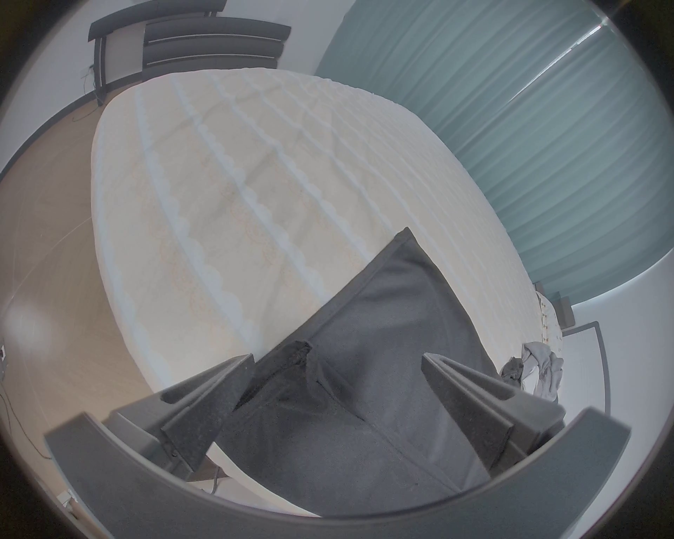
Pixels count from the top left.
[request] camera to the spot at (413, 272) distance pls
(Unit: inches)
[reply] Seen from the camera, the spot at (413, 272) lies at a depth of 9.4 in.
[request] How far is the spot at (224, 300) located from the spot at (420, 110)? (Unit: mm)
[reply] Taking depth into account, the spot at (224, 300) and the spot at (420, 110) are 1711 mm apart.
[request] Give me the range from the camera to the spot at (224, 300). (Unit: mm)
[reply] In camera coordinates, the spot at (224, 300) has a depth of 134 mm.
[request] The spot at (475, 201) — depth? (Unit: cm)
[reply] Along the camera's viewing axis, the spot at (475, 201) is 63.9 cm out.
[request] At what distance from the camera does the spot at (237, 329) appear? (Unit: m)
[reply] From the lens, the spot at (237, 329) is about 0.131 m away.
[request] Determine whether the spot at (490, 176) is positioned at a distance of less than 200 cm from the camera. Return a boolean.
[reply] true
